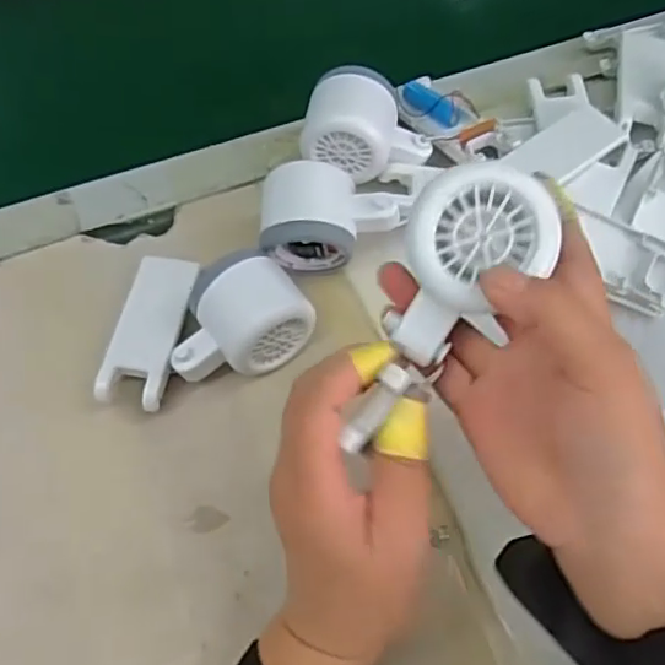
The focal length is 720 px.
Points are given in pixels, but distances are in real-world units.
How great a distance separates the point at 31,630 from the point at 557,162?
41.0cm

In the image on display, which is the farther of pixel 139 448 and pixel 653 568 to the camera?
pixel 139 448

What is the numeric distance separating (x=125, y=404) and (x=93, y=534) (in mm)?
78

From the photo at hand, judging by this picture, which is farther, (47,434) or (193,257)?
(193,257)

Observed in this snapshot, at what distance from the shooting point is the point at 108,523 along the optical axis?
40.2 cm

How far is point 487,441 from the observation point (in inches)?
11.76

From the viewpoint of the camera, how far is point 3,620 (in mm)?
381

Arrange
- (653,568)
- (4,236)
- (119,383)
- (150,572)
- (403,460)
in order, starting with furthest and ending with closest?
(4,236) → (119,383) → (150,572) → (403,460) → (653,568)

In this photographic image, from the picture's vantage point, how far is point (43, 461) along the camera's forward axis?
16.57 inches

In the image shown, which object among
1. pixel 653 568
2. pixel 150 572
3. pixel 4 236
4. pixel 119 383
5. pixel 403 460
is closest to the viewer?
pixel 653 568

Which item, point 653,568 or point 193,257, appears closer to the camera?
point 653,568

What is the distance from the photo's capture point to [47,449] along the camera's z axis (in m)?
0.423

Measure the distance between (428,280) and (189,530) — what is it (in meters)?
0.211

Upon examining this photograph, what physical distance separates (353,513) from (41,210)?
0.335 meters

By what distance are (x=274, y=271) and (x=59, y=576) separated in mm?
205

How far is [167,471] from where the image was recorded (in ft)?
1.362

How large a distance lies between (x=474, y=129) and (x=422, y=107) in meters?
0.048

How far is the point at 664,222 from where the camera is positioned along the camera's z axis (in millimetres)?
452

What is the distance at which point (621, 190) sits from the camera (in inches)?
18.23

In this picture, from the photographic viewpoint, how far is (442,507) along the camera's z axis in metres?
0.403

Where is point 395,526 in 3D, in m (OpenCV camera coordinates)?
(0.025, 0.077, 0.286)

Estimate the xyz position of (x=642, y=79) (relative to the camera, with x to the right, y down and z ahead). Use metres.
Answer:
(0.205, -0.168, 0.484)

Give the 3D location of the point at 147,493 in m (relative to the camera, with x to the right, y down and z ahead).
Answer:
(-0.105, 0.092, 0.410)
